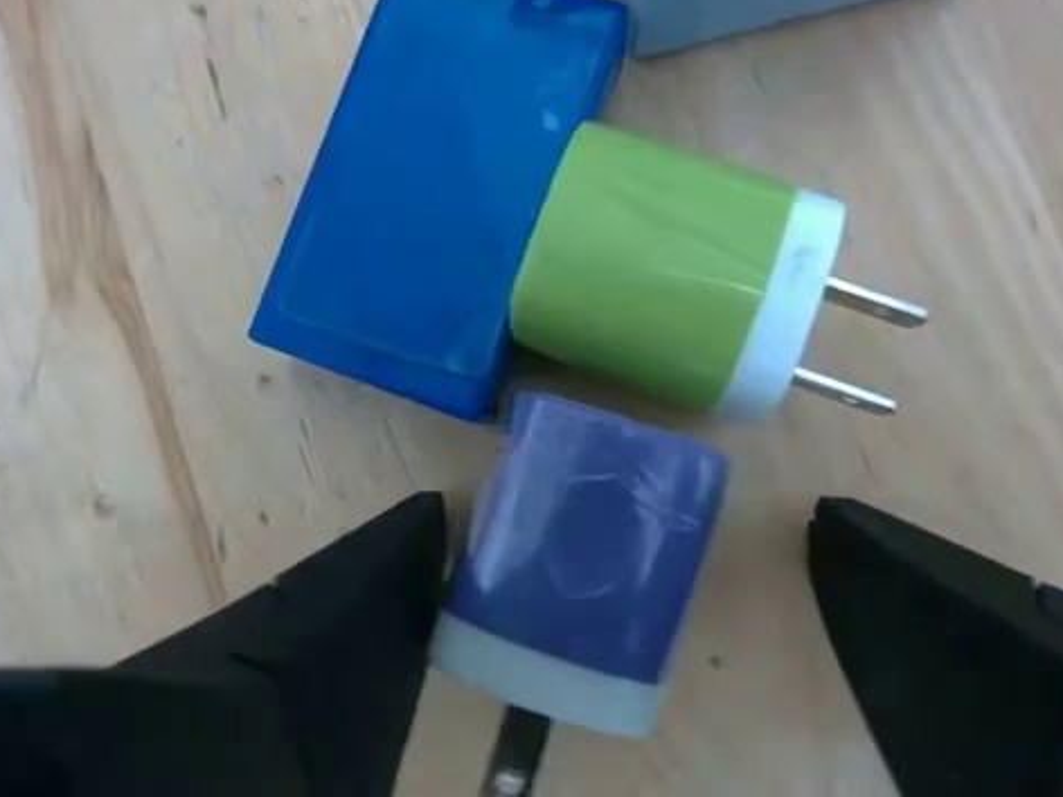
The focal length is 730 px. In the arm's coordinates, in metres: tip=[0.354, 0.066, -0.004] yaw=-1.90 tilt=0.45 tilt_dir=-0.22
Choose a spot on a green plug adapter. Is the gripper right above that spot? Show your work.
Green plug adapter: at (663, 271)
Where the gripper would land: (622, 520)
Error right in the image ≈ 0.004 m
Error up in the image ≈ 0.031 m
Image right, in the arm's axes = (cos(yaw), sin(yaw)) = (cos(-1.90), sin(-1.90)) = (-0.323, -0.946)
Image up, in the arm's axes = (-sin(yaw), cos(yaw)) = (0.946, -0.323)
Move = error right · image right + error up · image up = 0.004 · (-0.323, -0.946) + 0.031 · (0.946, -0.323) = (0.028, -0.014) m
Target = tip + move = (0.354, 0.066) + (0.028, -0.014) = (0.382, 0.052) m
Distance to move = √(0.028² + (-0.014)²) = 0.031 m
Lined up (within 0.02 m)? 0.031 ≥ 0.02, so no
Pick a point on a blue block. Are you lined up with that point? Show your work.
Blue block: at (429, 201)
Where the gripper would land: (622, 520)
Error right in the image ≈ -0.026 m
Error up in the image ≈ 0.042 m
Image right, in the arm's axes = (cos(yaw), sin(yaw)) = (cos(-1.90), sin(-1.90)) = (-0.323, -0.946)
Image up, in the arm's axes = (-sin(yaw), cos(yaw)) = (0.946, -0.323)
Move = error right · image right + error up · image up = -0.026 · (-0.323, -0.946) + 0.042 · (0.946, -0.323) = (0.048, 0.011) m
Target = tip + move = (0.354, 0.066) + (0.048, 0.011) = (0.402, 0.077) m
Distance to move = √(0.048² + 0.011²) = 0.049 m
Lined up (within 0.02 m)? 0.049 ≥ 0.02, so no
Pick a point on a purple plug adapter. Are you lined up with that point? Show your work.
Purple plug adapter: at (584, 548)
Where the gripper would land: (622, 520)
Error right in the image ≈ -0.006 m
Error up in the image ≈ -0.001 m
Image right, in the arm's axes = (cos(yaw), sin(yaw)) = (cos(-1.90), sin(-1.90)) = (-0.323, -0.946)
Image up, in the arm's axes = (-sin(yaw), cos(yaw)) = (0.946, -0.323)
Move = error right · image right + error up · image up = -0.006 · (-0.323, -0.946) + (-0.001) · (0.946, -0.323) = (0.001, 0.006) m
Target = tip + move = (0.354, 0.066) + (0.001, 0.006) = (0.355, 0.072) m
Distance to move = √(0.001² + 0.006²) = 0.006 m
Lined up (within 0.02 m)? 0.006 < 0.02, so yes
